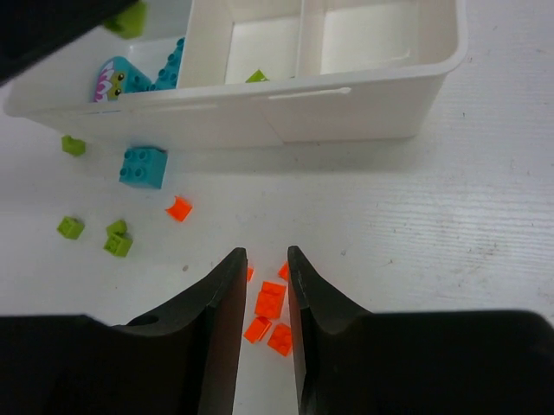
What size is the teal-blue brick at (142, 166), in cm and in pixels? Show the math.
True size ≈ 3.6 cm
Edge pixels: (123, 163), (164, 171)
Apparent size = √((164 − 123)² + (171 − 163)²) = 42 px
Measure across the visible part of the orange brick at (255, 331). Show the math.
True size ≈ 1.8 cm
Edge pixels: (250, 340), (265, 318)
Apparent size = √((265 − 250)² + (340 − 318)²) = 27 px
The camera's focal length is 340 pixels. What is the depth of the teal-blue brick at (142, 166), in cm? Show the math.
Depth = focal length × true size / apparent size = 340 × 3.6 / 42 = 29.1 cm
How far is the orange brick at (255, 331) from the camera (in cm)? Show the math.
Depth = focal length × true size / apparent size = 340 × 1.8 / 27 = 22.7 cm
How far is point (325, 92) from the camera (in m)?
0.186
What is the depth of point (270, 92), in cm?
18.9
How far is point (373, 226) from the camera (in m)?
0.243
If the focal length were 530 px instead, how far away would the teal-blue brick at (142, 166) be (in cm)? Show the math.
Depth = focal length × true size / apparent size = 530 × 3.6 / 42 = 45.4 cm
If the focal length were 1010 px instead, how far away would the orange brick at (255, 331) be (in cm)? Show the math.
Depth = focal length × true size / apparent size = 1010 × 1.8 / 27 = 67.3 cm
